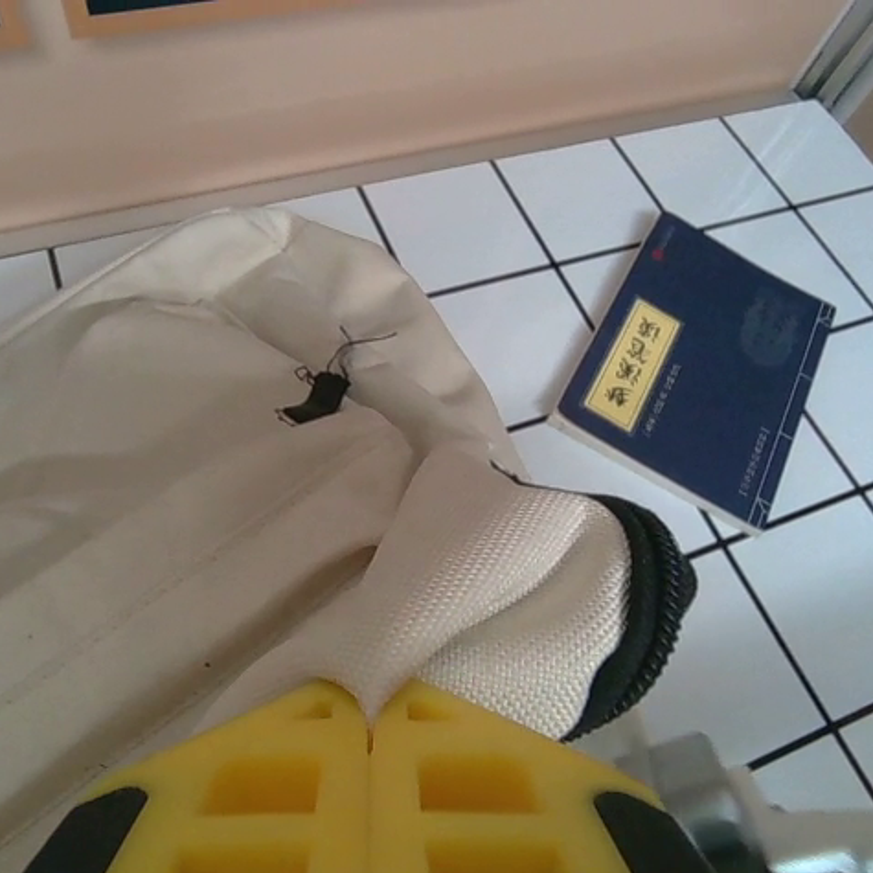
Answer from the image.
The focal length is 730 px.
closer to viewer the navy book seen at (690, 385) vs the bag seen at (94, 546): The bag.
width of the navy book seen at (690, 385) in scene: 5.0 in.
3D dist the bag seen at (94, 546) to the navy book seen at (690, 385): 13.3 in.
